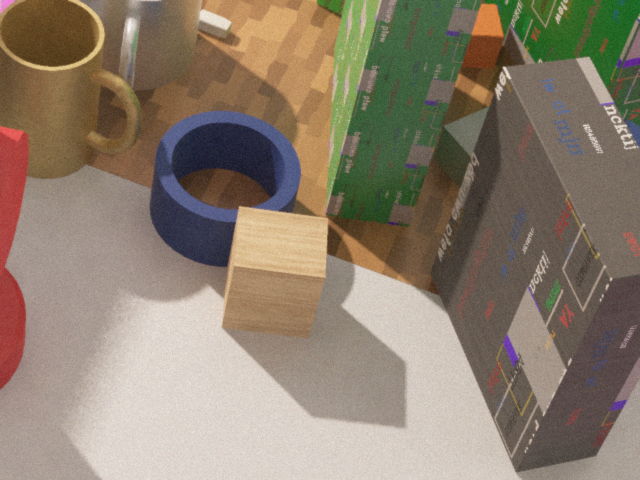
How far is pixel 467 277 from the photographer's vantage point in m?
1.059

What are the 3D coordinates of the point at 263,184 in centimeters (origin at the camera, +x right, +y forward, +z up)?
(-3.9, 114.1, 3.9)

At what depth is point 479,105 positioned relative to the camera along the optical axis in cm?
122.8

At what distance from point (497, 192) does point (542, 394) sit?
0.409 ft

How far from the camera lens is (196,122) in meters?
1.106

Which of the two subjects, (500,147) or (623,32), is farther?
(623,32)

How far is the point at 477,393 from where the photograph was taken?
1.065 m

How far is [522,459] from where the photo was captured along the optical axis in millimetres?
1018

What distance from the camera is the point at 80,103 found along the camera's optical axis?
1072 millimetres

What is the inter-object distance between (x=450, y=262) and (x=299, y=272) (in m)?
0.118

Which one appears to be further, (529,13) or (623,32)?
(529,13)

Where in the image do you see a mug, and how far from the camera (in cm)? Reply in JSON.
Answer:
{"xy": [61, 91], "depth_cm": 105.3}

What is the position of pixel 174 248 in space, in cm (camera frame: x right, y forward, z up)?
(-9.7, 109.5, -0.6)

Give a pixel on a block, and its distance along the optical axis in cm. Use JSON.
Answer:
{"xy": [275, 272], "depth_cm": 101.7}

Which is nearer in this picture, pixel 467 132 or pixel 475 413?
pixel 475 413

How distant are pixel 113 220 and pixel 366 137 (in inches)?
7.10

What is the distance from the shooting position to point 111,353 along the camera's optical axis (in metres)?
1.039

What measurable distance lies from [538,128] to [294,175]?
0.211 metres

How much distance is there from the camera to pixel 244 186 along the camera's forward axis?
3.745ft
